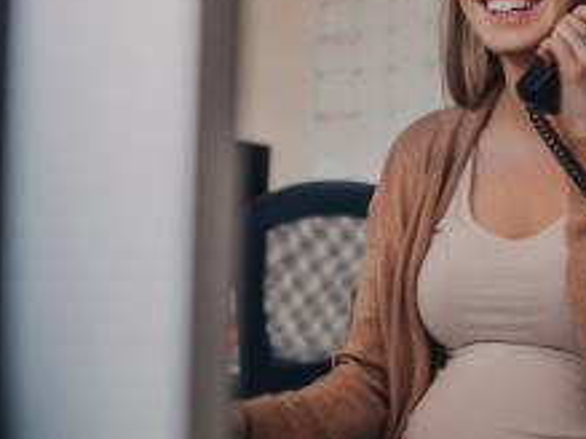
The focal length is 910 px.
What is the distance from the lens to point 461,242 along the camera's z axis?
3.61 ft

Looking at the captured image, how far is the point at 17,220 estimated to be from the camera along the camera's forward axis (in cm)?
32

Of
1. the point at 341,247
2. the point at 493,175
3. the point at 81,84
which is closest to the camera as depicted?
the point at 81,84

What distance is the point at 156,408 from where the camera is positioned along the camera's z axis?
30cm

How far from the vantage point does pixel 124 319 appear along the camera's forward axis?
0.30 meters

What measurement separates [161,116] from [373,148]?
7.06 feet

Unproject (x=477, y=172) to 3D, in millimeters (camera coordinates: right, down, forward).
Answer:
(248, -63, 1195)

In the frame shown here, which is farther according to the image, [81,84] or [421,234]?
[421,234]

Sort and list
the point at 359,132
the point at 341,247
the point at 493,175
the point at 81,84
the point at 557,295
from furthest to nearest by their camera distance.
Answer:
the point at 359,132, the point at 341,247, the point at 493,175, the point at 557,295, the point at 81,84

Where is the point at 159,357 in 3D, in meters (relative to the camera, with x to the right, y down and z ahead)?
(-0.04, 0.04, 0.30)

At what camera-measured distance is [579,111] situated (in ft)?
3.25

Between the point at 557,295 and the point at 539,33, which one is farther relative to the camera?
the point at 539,33

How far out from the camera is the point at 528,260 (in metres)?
1.01

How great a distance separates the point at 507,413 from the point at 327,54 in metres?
1.73

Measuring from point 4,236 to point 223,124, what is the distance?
0.08 metres

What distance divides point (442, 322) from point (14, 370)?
81cm

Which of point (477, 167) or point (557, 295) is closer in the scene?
point (557, 295)

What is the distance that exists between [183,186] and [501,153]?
0.95 meters

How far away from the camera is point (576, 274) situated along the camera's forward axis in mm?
910

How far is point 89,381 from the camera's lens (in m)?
0.31

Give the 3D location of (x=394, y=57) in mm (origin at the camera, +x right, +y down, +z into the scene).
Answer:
(273, -433, 2402)

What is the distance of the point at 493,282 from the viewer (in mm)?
1027

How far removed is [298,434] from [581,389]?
0.32 meters
